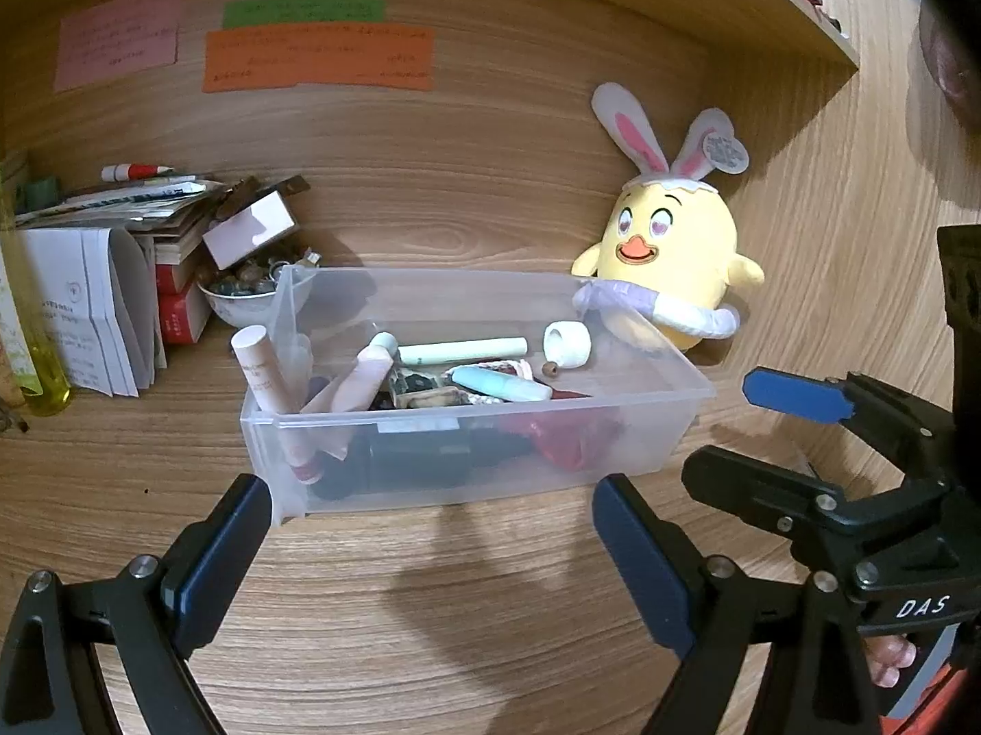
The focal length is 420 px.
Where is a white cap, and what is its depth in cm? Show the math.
Pixel: (567, 344)
Edge pixels: (567, 320), (567, 368)
Span in the image = 368 - 320 = 48 px
Real span: about 3.9 cm
Distance from the camera = focal length * real span / span in the image = 420 * 3.9 / 48 = 34.1 cm
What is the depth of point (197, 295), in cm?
31.2
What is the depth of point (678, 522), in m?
0.220
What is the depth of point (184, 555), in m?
0.065
